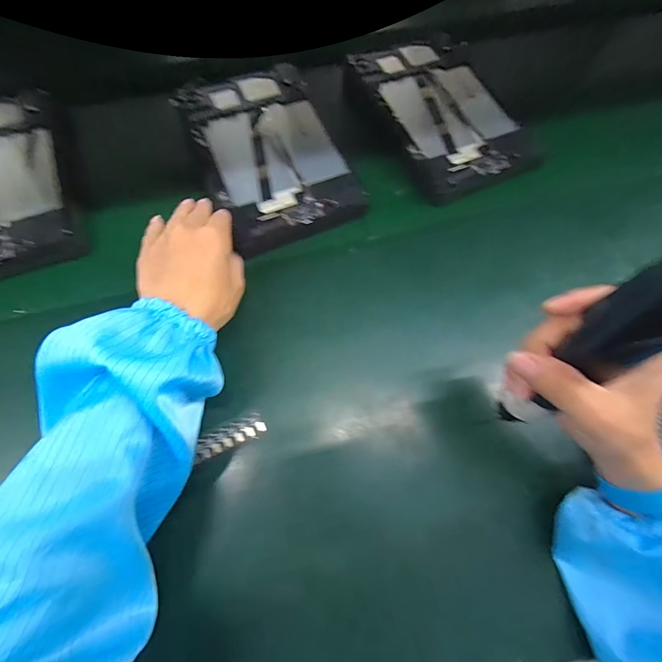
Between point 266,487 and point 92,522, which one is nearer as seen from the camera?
point 92,522

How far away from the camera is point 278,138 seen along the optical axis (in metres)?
0.397

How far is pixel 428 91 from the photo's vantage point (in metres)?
0.432

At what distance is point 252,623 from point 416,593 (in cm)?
14.8

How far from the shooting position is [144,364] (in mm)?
204

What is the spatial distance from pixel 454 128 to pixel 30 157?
1.596ft

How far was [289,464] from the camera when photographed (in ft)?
1.146

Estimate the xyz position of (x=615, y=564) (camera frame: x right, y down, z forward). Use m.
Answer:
(0.203, 0.166, 0.248)

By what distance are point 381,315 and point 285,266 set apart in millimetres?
111

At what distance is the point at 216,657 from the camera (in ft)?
0.930

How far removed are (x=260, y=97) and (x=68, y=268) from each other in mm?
294

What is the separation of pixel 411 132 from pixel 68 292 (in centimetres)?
41.7

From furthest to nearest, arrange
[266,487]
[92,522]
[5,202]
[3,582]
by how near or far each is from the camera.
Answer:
[5,202] → [266,487] → [92,522] → [3,582]

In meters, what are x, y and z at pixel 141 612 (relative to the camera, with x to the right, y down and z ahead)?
(-0.117, 0.174, 0.215)

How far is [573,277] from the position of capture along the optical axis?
363mm

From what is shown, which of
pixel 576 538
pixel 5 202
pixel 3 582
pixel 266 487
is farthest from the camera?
pixel 5 202

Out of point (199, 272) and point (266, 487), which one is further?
point (266, 487)

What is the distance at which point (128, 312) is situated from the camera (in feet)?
0.738

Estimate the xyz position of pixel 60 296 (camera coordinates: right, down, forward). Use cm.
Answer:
(-28.0, -3.6, 36.1)

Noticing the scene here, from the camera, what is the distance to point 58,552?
0.579 feet

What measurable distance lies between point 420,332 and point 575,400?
0.570 ft

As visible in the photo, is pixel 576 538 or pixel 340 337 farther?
pixel 340 337

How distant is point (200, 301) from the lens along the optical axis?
0.835 ft
